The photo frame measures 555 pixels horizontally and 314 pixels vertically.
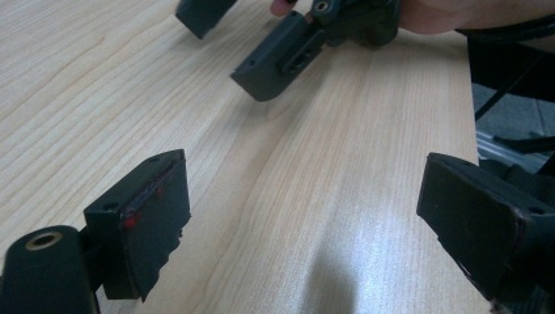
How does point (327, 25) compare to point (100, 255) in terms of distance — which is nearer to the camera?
point (100, 255)

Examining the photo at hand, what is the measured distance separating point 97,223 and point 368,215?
4.60 inches

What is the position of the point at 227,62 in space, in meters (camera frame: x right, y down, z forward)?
(-0.035, -0.066, 0.197)

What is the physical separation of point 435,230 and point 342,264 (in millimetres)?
48

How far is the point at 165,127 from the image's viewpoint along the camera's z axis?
0.156 metres

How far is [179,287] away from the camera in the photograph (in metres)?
0.111

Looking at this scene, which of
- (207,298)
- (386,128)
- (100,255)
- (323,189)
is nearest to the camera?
(100,255)

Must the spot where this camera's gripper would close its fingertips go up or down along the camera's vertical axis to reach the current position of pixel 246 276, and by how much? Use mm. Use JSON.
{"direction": "down", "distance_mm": 42}

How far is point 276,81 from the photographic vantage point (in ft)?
0.426

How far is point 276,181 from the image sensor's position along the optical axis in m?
0.146

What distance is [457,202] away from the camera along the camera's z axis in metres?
0.079

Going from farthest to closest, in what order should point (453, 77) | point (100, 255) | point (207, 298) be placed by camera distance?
1. point (453, 77)
2. point (207, 298)
3. point (100, 255)

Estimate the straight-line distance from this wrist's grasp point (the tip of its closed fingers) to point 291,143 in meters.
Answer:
0.051

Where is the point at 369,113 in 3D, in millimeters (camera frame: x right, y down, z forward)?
(60, -29, 185)

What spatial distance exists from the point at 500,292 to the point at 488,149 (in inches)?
49.87

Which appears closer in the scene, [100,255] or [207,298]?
[100,255]

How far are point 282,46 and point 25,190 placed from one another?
5.09 inches

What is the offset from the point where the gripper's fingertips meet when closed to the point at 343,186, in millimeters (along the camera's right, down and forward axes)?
(25, 8, 35)

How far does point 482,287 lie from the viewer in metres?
0.071

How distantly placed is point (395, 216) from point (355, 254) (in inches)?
1.24

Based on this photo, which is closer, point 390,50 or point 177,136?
point 177,136

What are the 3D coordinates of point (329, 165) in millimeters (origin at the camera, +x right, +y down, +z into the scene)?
(28, 4, 156)

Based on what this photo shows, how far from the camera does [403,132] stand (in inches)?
7.03

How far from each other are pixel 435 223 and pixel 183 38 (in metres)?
0.198

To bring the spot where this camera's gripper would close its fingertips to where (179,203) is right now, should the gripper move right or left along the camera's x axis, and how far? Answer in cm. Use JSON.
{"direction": "left", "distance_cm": 4.0}

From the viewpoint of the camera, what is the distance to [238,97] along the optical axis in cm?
17.8

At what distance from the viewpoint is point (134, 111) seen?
0.159m
